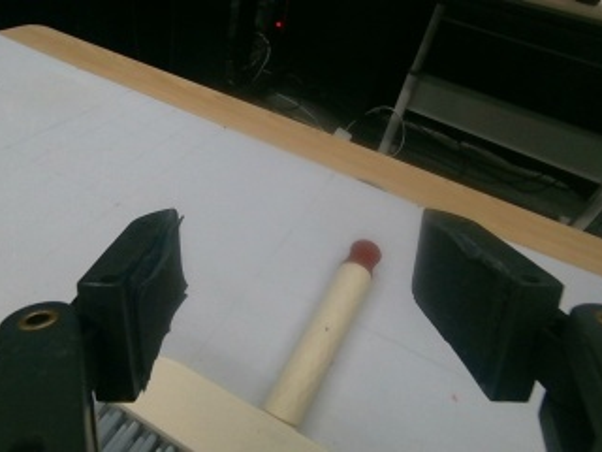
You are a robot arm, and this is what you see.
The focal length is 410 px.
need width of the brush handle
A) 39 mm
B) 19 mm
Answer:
B) 19 mm
